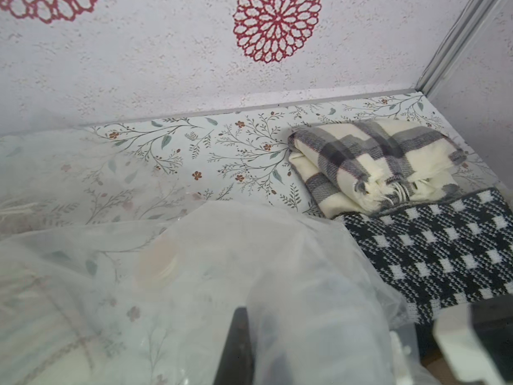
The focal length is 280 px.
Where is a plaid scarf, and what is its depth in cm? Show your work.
Location: (369, 167)
Edge pixels: (298, 174), (464, 158)
Span in the image = √((464 - 298)² + (174 - 158)²) = 167 px
Actual span ≈ 27.5 cm
Distance = focal length × actual span / span in the image = 280 × 27.5 / 167 = 46.1 cm
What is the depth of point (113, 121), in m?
0.539
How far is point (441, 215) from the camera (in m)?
0.428
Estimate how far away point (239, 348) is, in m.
0.073
